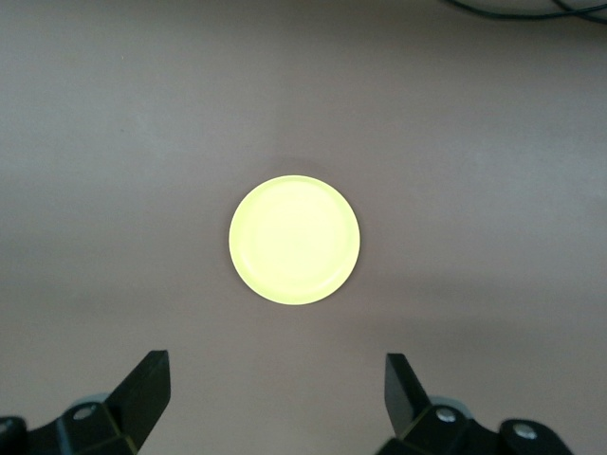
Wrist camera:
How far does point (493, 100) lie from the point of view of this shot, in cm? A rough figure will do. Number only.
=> 52
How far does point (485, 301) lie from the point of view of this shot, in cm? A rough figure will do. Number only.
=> 55
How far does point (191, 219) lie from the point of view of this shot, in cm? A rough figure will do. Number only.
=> 54
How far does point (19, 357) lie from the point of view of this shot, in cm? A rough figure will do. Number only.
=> 56
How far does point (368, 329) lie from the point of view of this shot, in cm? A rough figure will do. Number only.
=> 55
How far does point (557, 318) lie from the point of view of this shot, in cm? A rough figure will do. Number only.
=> 55
